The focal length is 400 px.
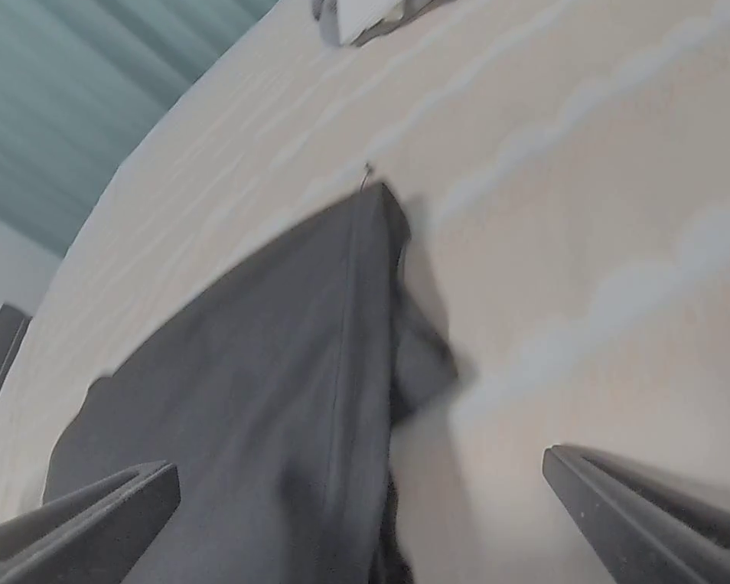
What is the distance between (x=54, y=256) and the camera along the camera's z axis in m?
2.188

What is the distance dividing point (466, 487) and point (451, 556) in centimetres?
1.8

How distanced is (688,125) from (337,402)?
14.4cm

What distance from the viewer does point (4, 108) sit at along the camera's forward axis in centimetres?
138.0

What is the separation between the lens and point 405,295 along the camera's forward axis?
14.3cm

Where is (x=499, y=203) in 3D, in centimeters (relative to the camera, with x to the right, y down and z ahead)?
(4.9, -3.1, 13.9)

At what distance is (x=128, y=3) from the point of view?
3.828 ft

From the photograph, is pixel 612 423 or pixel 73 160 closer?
pixel 612 423

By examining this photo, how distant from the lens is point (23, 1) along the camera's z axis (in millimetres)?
1040

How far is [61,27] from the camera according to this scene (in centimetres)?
117.3

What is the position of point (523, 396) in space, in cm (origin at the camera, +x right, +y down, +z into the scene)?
(4.3, 2.8, 10.2)

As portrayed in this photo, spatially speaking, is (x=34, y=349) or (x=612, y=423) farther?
(x=34, y=349)

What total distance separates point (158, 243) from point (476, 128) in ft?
1.186

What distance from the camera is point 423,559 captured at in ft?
0.313

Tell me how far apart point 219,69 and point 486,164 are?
3.517 feet

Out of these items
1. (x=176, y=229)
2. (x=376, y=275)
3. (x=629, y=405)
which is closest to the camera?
(x=629, y=405)

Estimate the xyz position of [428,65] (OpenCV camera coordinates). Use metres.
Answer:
(0.040, -0.138, 0.221)

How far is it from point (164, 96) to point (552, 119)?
185.3 centimetres

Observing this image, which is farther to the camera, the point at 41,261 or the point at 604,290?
the point at 41,261

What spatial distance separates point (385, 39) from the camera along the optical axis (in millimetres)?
287

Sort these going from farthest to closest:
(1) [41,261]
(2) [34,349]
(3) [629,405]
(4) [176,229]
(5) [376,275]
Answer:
(1) [41,261] → (2) [34,349] → (4) [176,229] → (5) [376,275] → (3) [629,405]

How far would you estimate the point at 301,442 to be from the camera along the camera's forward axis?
0.409 ft

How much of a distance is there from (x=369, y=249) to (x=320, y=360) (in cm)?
4.4
